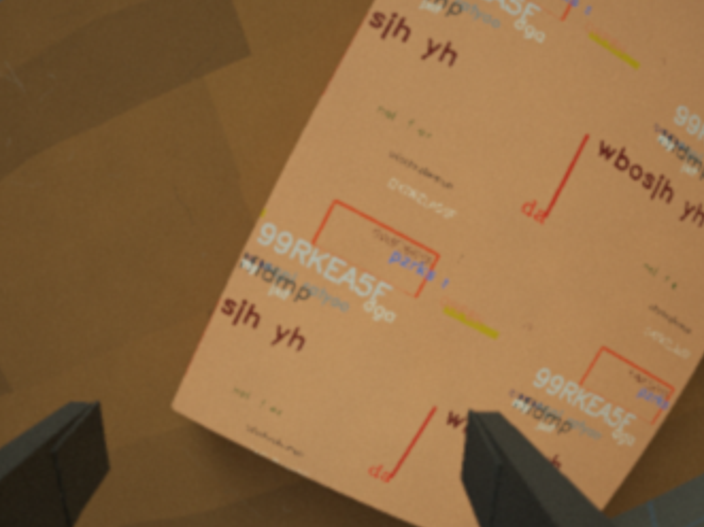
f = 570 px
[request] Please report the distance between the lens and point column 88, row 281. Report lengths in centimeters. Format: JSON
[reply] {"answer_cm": 16.2}
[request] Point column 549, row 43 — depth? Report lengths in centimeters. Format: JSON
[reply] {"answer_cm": 13.5}
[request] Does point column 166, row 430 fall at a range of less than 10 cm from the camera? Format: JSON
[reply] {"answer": false}
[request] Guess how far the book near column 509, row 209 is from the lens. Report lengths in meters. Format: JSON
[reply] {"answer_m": 0.141}
